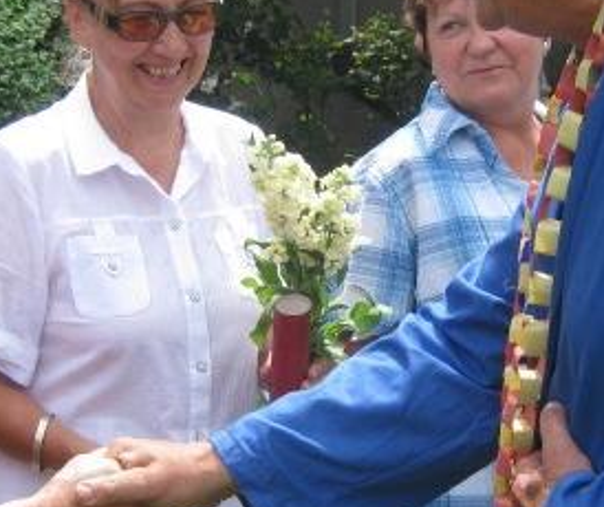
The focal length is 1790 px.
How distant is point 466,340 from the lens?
271 cm

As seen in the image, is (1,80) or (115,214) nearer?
(115,214)

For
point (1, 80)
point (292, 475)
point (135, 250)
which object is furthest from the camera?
point (1, 80)

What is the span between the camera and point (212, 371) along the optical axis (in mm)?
3550

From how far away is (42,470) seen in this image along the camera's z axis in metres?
3.42

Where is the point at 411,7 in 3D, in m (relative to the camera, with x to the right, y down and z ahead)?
(0.25, -0.56, 4.12)

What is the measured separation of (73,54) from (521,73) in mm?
1236

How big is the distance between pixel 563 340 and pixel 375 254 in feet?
5.45

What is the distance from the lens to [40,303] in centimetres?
342

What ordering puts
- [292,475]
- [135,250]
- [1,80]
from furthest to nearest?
1. [1,80]
2. [135,250]
3. [292,475]

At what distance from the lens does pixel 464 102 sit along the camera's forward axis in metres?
3.93

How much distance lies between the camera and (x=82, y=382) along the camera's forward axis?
11.3 ft

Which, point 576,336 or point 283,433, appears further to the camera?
point 283,433

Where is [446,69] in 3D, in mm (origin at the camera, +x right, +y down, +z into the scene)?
(317, -405, 3955)

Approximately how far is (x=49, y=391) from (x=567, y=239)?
5.07 ft

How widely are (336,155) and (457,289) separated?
9.03 metres

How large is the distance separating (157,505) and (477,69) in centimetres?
153

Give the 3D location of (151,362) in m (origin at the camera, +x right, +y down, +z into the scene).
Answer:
(-0.29, 0.21, 3.45)

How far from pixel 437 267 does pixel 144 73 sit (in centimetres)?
74

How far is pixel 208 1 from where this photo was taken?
3.67 metres

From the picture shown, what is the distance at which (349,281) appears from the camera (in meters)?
3.84

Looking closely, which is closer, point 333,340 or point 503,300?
point 503,300

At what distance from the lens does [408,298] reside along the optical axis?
12.6ft
